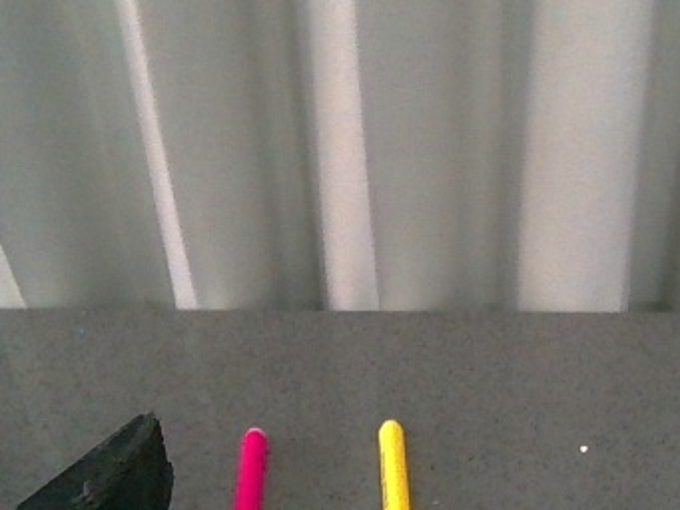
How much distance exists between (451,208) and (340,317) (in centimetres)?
13.0

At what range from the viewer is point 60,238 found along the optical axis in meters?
0.705

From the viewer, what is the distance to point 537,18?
56.0cm

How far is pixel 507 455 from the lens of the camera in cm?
50.5

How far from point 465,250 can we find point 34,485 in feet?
1.220

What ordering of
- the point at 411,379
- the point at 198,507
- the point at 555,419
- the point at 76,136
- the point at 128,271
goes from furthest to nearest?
the point at 128,271 → the point at 76,136 → the point at 411,379 → the point at 555,419 → the point at 198,507

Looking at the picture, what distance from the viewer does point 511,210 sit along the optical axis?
25.76 inches

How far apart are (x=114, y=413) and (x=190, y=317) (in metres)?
0.126

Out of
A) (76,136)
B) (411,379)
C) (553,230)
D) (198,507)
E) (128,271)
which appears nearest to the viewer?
(198,507)

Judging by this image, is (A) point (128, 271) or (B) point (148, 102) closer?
(B) point (148, 102)

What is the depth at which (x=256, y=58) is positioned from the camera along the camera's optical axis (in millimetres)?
619

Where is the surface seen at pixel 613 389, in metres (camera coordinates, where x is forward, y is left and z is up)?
(0.555, -0.197, -0.097)

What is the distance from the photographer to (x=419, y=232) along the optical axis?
646 mm

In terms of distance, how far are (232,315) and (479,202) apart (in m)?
0.229

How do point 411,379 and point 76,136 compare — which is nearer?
point 411,379

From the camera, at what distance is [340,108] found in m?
0.581

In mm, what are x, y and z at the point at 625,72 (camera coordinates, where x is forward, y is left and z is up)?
(545, -201, 129)

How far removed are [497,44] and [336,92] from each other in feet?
0.431

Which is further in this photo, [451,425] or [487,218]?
[487,218]

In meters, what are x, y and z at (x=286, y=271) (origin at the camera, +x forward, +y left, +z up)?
(0.721, 0.047, -0.015)

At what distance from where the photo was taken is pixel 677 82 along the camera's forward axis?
0.587 m

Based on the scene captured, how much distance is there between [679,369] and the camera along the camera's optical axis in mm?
571

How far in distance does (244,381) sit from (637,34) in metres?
0.375
